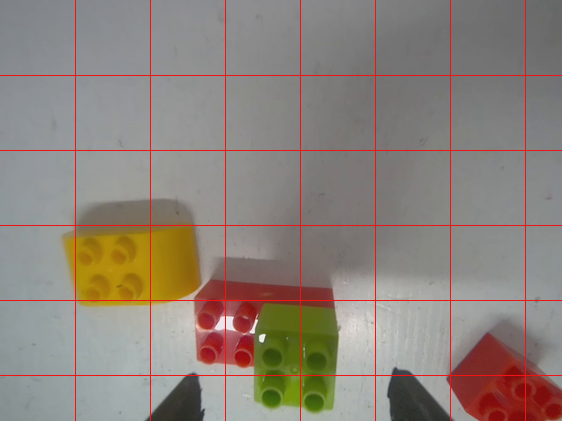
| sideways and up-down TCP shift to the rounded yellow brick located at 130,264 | Left: 7 cm; up: 2 cm |
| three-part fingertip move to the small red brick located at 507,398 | Right: 10 cm; down: 3 cm; forward: 2 cm |
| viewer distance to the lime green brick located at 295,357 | 11 cm |
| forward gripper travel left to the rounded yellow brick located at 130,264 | 4 cm |
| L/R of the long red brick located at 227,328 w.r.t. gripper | Left |
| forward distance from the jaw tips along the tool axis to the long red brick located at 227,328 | 3 cm |
